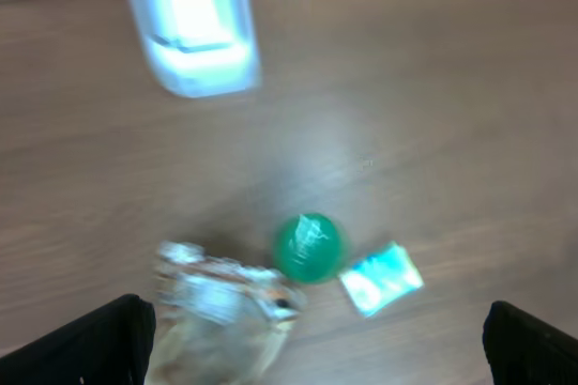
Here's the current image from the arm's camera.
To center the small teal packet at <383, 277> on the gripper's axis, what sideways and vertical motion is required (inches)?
Right 3.0 inches, then down 7.0 inches
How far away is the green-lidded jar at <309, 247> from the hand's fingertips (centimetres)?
Approx. 22.5 centimetres
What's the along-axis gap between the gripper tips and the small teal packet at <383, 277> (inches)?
Approx. 9.1 inches
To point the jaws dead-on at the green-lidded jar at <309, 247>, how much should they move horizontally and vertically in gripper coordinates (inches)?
Left 0.2 inches, then down 4.4 inches
